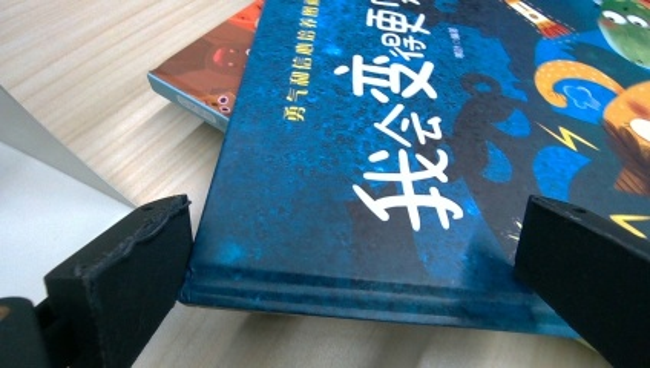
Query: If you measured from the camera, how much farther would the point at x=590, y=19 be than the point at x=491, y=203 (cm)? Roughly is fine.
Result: about 8 centimetres
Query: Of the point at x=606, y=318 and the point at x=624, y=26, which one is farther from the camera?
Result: the point at x=624, y=26
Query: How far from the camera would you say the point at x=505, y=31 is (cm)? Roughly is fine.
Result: about 16 centimetres
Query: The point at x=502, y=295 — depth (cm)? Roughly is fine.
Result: about 8 centimetres
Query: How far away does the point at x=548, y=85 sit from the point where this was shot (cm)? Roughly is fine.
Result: about 14 centimetres
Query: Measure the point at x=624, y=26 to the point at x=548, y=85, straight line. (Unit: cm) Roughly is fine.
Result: about 9 centimetres
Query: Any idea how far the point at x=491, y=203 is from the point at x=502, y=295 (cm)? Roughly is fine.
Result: about 3 centimetres
